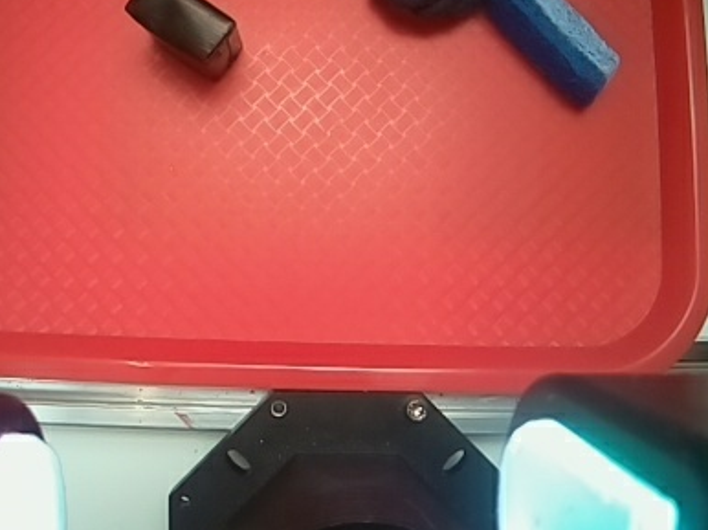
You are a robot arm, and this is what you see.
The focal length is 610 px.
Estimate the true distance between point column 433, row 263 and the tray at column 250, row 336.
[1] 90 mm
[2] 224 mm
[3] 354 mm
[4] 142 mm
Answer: 1
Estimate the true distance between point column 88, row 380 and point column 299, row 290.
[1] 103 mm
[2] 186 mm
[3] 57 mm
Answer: 1
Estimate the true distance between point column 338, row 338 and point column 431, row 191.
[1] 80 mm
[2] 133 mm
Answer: 1
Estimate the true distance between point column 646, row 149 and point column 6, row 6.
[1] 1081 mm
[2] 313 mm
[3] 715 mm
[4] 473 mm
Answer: 2
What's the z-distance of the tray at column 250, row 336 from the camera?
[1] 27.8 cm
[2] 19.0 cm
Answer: 1
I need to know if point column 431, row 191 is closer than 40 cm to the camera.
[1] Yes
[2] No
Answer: 1
